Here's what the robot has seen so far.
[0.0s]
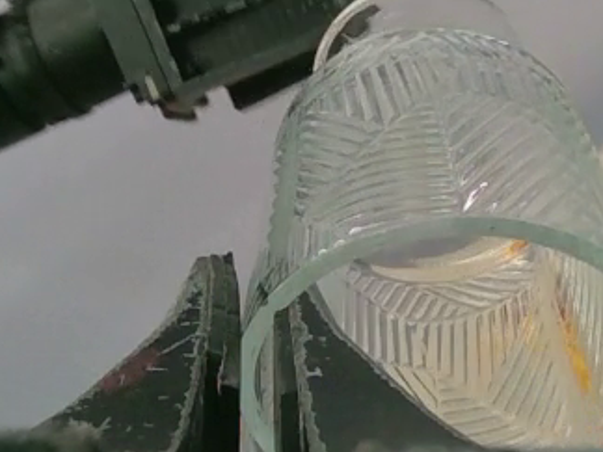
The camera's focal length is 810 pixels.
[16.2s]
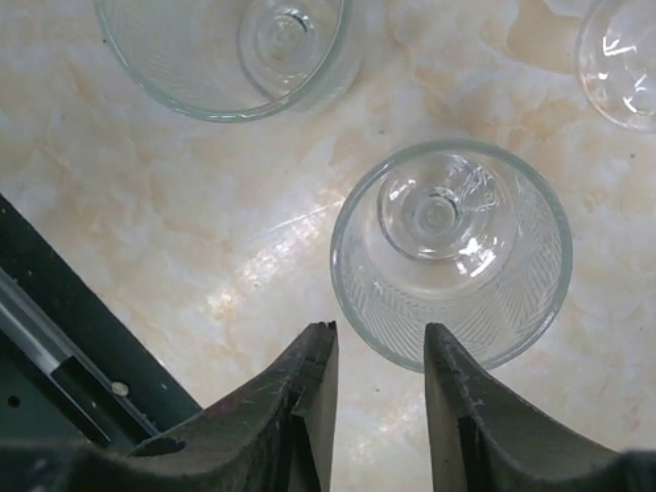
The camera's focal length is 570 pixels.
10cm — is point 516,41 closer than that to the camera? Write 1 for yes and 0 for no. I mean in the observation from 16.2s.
0
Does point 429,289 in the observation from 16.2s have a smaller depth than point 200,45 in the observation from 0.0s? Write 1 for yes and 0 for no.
1
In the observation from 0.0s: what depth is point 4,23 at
33.4cm
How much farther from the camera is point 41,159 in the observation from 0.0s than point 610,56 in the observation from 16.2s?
48.5cm
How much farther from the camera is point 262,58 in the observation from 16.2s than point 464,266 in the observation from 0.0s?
8.8cm
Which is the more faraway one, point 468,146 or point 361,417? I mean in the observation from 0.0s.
point 468,146
